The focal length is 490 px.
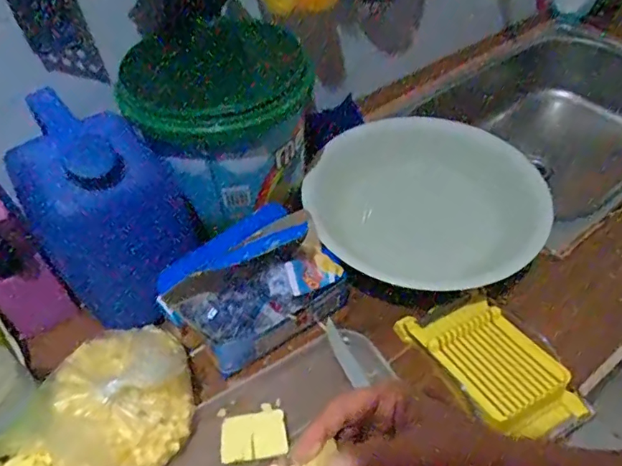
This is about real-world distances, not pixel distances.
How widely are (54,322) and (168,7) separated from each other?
0.403 metres

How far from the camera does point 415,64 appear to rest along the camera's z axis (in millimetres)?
825

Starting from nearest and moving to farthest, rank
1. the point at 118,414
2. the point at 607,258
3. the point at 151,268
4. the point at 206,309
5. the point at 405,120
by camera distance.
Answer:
the point at 118,414 < the point at 206,309 < the point at 151,268 < the point at 607,258 < the point at 405,120

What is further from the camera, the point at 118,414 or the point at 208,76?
the point at 208,76

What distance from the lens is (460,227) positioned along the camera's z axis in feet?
2.677

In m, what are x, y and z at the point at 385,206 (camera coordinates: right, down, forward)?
(0.131, -0.046, 0.855)

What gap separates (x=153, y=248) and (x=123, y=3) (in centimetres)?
29.1

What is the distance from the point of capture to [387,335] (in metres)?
0.594

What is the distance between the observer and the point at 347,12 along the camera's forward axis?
824 mm

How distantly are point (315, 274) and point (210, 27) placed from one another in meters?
0.346

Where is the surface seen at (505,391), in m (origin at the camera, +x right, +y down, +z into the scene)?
(0.205, 0.167, 0.511)

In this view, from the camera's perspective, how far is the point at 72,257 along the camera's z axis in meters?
0.569

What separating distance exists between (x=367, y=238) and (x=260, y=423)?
0.467 metres

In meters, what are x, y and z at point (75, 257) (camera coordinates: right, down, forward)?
(-0.275, 0.028, 0.570)

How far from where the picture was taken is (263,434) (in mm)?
497

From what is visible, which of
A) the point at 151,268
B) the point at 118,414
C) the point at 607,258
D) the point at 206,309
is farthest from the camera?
the point at 607,258

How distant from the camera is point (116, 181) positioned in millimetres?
559

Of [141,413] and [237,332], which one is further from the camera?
[237,332]

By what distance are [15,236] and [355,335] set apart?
0.402 meters

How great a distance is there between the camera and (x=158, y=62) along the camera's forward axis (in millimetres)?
620

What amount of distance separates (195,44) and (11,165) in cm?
26.5

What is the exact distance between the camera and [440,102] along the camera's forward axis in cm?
84.8

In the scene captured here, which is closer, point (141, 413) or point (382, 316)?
point (141, 413)
